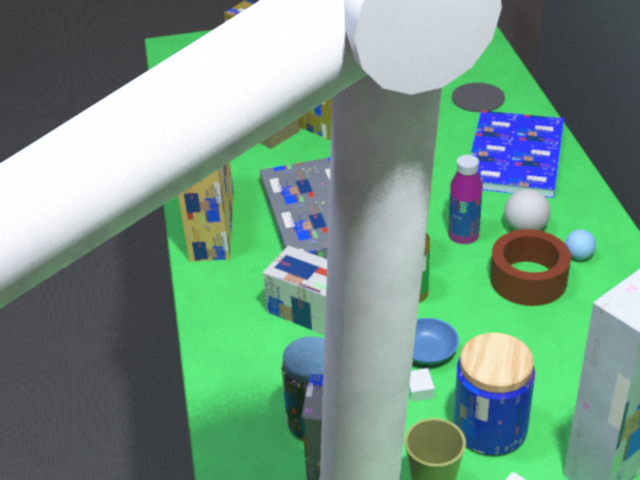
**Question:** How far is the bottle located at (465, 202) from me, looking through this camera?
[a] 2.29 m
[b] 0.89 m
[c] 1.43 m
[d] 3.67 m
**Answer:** [c]

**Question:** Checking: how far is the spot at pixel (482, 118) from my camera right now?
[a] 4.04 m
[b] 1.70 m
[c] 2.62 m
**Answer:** [b]

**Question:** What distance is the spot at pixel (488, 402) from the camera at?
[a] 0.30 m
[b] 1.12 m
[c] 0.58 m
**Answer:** [b]

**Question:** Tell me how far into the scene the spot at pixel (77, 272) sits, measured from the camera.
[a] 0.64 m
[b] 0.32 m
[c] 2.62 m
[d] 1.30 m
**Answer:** [c]

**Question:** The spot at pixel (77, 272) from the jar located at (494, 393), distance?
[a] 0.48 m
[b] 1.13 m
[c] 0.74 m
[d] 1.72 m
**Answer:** [d]

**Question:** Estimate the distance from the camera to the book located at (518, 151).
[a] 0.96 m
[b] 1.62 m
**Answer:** [b]

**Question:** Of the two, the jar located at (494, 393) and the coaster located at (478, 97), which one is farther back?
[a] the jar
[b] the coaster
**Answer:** [b]

